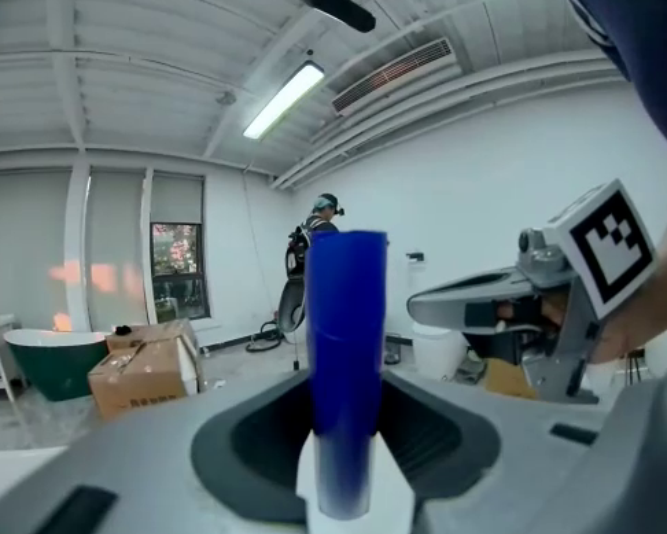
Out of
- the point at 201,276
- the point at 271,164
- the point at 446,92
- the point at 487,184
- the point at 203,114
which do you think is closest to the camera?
the point at 446,92

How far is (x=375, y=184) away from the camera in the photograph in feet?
8.15

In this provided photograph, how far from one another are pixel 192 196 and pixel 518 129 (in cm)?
403.5

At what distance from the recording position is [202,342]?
2.61 meters

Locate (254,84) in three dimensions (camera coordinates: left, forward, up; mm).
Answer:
(718, 1430, 1599)

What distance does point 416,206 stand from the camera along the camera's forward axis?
2.13 meters

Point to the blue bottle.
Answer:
[346,358]

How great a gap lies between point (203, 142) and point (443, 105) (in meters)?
2.96

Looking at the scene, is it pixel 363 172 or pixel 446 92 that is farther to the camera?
pixel 363 172

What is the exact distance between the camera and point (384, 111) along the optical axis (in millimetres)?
1752

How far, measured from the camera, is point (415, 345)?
1474 millimetres

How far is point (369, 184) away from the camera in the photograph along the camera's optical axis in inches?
99.95

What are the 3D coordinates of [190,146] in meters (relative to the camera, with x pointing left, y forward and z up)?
(1.978, 2.320, 1.641)

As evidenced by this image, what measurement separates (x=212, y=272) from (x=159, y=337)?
1740 millimetres

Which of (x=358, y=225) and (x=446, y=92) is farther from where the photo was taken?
(x=358, y=225)

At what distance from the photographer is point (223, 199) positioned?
292.9 cm

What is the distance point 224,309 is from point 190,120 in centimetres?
253.9

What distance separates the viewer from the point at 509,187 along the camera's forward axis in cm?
145.4
